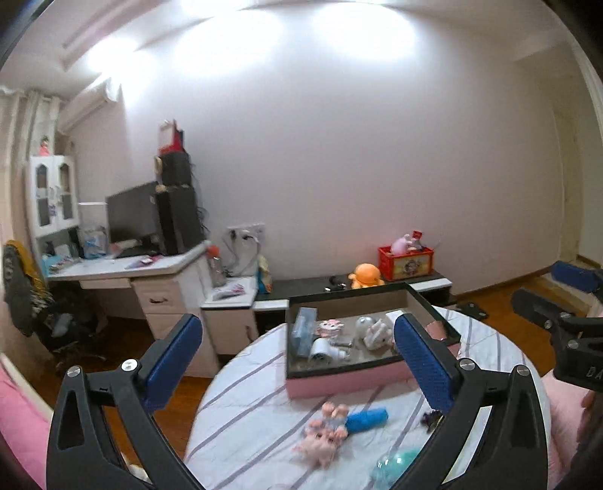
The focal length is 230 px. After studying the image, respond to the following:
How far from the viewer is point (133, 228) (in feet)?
4.254

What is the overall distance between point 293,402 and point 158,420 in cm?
111.3

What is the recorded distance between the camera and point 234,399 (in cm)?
28.8

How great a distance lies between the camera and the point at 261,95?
1.249m

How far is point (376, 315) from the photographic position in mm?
475

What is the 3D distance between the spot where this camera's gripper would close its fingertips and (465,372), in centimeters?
9.6

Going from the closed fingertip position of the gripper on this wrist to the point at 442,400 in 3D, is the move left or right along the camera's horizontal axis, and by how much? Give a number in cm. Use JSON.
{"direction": "right", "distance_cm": 5.2}

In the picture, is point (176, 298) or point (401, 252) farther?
point (401, 252)

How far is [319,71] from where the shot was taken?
119.8cm

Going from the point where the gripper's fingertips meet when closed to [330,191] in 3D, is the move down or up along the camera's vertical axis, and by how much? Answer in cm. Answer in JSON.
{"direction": "up", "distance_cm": 38.2}

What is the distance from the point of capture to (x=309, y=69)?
119.6cm

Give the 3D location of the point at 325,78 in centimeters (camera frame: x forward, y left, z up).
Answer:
(121.2, -19.5, 110.0)

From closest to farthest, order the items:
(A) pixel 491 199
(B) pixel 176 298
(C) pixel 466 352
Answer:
(C) pixel 466 352 → (B) pixel 176 298 → (A) pixel 491 199

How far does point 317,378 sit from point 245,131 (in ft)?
4.651

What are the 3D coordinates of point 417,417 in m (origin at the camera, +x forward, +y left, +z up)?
(0.213, -0.160, -0.223)

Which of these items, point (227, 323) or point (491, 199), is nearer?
point (227, 323)

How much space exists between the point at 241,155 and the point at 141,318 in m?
1.691

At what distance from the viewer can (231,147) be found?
52.51 inches

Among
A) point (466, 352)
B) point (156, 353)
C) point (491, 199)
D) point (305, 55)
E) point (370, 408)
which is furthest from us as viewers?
point (491, 199)

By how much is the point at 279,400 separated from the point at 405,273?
4.016 ft

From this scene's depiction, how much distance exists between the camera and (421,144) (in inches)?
51.33

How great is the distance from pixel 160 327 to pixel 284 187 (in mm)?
1097

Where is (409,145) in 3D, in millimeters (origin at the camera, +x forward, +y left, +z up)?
(1308, -761, 685)

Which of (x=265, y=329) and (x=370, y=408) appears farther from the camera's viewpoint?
(x=265, y=329)

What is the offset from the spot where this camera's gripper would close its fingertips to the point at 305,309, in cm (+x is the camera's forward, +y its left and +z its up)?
(29.8, -1.8, -8.1)

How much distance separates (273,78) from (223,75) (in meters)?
0.357

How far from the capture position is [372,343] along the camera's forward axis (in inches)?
14.08
